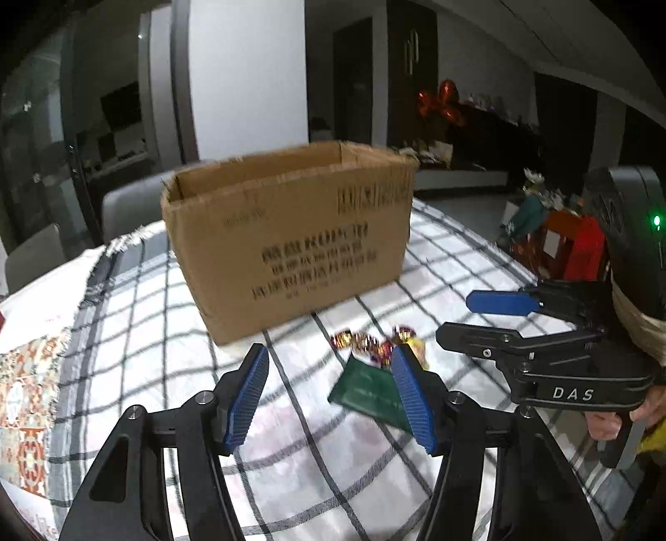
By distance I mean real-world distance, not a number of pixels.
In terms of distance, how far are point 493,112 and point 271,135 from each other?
10.034 ft

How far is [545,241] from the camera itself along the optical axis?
0.45 m

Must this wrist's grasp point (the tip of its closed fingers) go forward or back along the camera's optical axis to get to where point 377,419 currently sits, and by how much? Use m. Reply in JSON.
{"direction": "forward", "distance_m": 0.048}

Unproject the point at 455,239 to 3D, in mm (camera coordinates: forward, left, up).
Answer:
(401, -217, 76)

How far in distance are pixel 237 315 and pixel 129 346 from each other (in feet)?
0.53

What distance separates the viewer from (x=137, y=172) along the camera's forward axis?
2237 millimetres

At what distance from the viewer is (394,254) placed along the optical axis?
0.924 ft

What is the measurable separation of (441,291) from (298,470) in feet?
0.84

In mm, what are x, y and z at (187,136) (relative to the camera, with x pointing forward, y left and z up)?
(960, 697, 716)

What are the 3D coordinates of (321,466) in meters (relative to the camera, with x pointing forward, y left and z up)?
(0.152, 0.007, -0.134)

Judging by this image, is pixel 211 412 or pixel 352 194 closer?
pixel 211 412

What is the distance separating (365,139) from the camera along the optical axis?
255.1 centimetres

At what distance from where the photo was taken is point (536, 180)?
1355mm

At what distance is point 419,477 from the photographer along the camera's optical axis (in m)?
0.14

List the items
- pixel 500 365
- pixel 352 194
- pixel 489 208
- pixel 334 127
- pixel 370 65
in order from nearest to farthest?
1. pixel 500 365
2. pixel 352 194
3. pixel 370 65
4. pixel 489 208
5. pixel 334 127

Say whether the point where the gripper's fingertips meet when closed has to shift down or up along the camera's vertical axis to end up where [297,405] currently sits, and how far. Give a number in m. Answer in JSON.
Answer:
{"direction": "down", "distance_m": 0.067}

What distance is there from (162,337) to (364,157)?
0.33 m

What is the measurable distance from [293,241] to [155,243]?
1.287ft

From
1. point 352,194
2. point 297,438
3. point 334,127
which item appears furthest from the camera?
point 334,127

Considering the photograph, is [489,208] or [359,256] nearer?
[359,256]

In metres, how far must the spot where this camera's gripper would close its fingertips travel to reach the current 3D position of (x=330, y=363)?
0.10

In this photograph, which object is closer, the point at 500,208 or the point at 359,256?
the point at 359,256

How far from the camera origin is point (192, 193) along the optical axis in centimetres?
26.2

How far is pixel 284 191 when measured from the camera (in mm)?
179

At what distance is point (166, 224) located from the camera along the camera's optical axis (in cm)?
15.2

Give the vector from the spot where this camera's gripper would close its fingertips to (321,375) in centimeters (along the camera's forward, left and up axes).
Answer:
(8.6, 0.7, -4.8)

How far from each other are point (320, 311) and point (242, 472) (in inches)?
7.17
